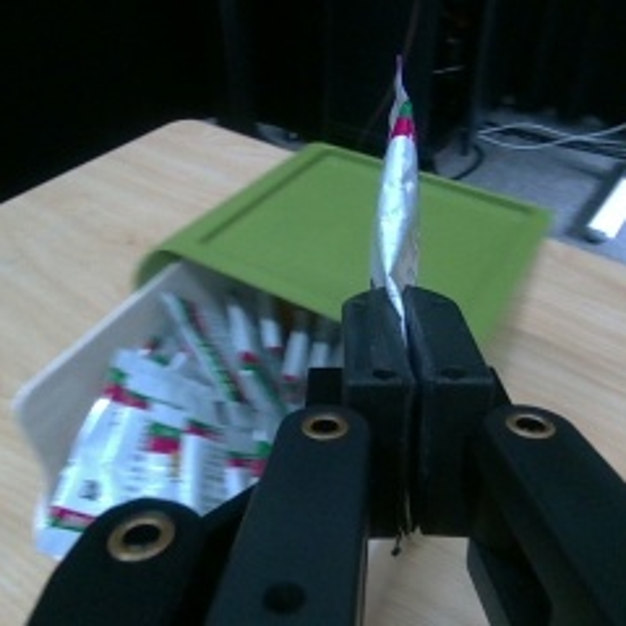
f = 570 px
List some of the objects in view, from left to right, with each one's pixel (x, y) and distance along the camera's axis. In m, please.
white plastic box: [53, 405], 0.218 m
green plastic lid: [301, 233], 0.257 m

